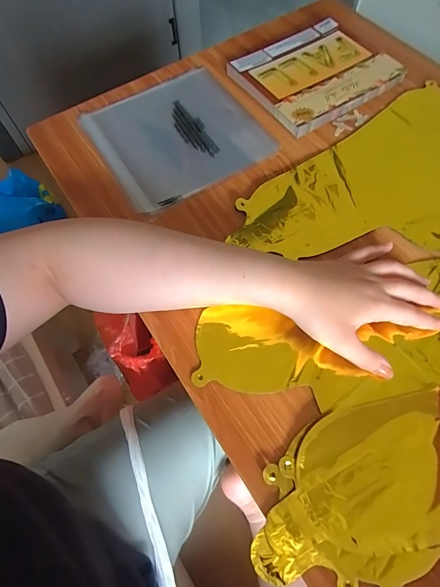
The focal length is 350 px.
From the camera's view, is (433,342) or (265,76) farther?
(265,76)

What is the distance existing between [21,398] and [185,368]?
459mm

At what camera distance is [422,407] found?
0.986 ft

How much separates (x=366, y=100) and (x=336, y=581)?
53.4 cm

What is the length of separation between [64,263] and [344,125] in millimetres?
389

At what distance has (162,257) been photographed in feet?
1.035

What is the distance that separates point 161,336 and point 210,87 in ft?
1.189

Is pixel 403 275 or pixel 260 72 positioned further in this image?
pixel 260 72

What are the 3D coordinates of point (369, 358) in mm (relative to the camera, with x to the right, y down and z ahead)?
(132, 58, 306)

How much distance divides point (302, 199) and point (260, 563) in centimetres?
35.3

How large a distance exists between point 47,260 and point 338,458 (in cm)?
30.6

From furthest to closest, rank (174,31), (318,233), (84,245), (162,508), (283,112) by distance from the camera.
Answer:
(174,31)
(162,508)
(283,112)
(318,233)
(84,245)

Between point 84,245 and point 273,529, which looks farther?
point 84,245

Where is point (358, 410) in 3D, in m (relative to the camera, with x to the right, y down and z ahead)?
(0.121, 0.102, 0.302)

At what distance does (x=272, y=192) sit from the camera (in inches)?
16.00

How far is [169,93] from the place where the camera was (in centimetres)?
48.8

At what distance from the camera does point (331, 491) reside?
0.278 m

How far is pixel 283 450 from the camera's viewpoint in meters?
0.295

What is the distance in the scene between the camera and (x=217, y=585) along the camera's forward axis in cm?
81.8

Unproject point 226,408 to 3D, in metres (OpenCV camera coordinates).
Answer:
(0.006, 0.104, 0.314)

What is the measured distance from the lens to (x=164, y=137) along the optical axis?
46.1cm

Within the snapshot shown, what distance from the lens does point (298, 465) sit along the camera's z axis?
0.287 meters

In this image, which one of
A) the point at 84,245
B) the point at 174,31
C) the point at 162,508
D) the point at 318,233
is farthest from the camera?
the point at 174,31
